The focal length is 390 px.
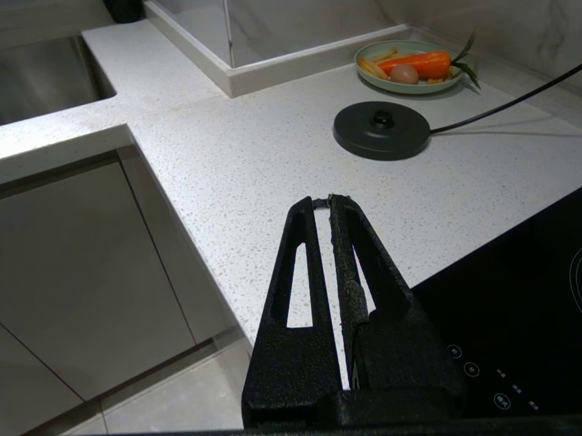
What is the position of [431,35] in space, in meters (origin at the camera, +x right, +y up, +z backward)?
(0.278, 0.361, -0.764)

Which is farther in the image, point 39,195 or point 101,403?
point 101,403

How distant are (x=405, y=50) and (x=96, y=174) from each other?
0.62m

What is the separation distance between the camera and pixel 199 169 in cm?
53.3

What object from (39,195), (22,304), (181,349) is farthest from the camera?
(181,349)

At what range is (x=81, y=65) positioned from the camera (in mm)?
967

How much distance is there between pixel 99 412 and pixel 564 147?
4.204 feet

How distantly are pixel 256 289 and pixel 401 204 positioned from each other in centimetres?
20.7

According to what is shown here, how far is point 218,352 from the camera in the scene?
4.002ft

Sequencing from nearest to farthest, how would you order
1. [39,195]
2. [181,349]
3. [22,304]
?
[39,195], [22,304], [181,349]

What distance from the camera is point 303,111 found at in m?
0.64

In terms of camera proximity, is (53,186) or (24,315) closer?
(53,186)

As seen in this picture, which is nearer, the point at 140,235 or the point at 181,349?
the point at 140,235

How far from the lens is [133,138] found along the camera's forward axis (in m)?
0.61

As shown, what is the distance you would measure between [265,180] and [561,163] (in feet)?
1.33

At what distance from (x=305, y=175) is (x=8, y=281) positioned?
1.914 feet

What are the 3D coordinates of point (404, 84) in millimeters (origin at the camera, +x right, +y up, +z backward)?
(187, 220, -640)

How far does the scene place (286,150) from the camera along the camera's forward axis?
560 millimetres

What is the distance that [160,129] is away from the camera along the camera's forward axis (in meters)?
0.61

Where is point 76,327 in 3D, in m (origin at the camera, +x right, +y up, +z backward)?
(-0.472, -0.240, -0.855)

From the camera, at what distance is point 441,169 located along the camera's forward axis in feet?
1.71

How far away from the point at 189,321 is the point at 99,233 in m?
0.42

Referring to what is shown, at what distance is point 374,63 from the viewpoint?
28.57 inches
